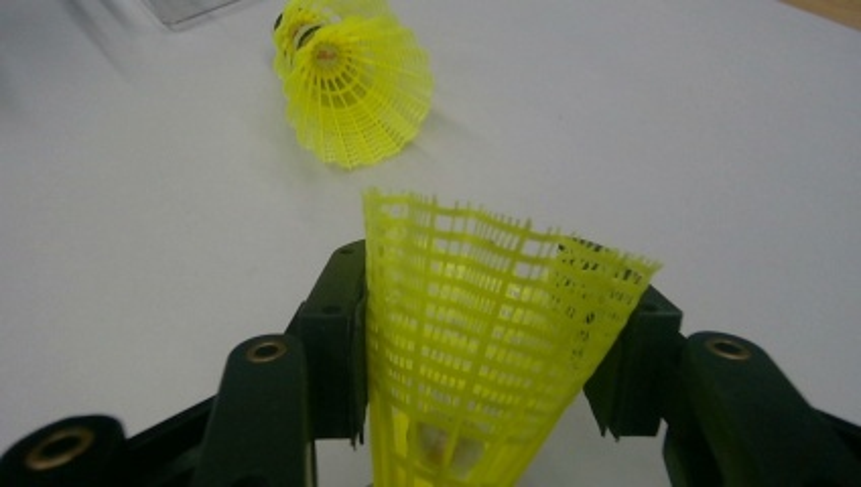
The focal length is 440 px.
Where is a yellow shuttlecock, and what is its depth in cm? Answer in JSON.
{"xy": [350, 57], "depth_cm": 22.2}
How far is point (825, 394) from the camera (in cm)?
14.8
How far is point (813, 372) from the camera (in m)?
0.15
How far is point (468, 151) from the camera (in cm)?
21.5
